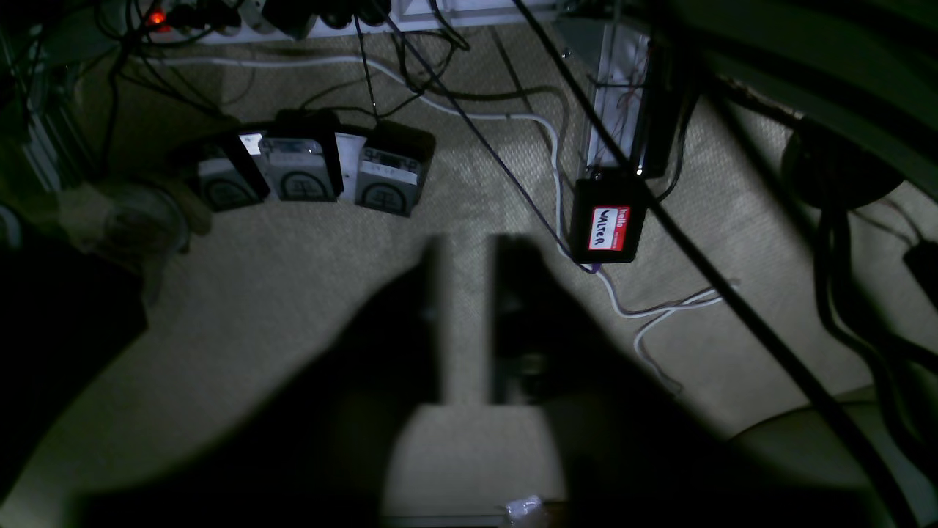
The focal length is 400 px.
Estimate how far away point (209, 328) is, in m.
0.805
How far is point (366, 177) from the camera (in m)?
0.585
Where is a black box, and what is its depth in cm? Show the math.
Pixel: (609, 221)
Endpoints: (571, 218), (643, 218)
Span in the image = 643 - 571 = 72 px
True span: about 10.2 cm
Depth = focal length * true span / span in the image = 400 * 10.2 / 72 = 56.7 cm
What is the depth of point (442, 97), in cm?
53.6
